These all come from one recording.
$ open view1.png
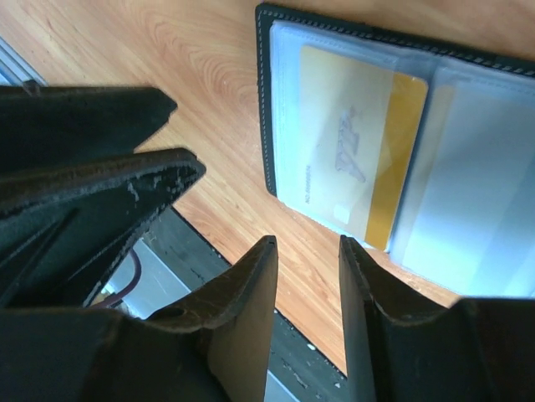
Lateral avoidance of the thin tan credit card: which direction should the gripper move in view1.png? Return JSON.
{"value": "left"}
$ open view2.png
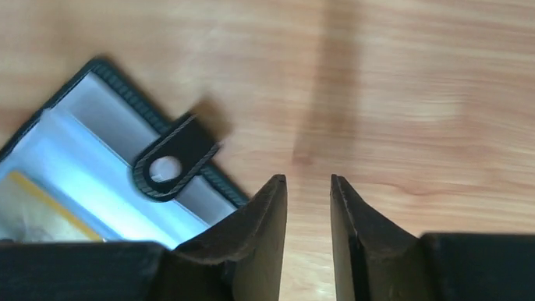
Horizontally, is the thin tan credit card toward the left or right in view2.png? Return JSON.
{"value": "left"}
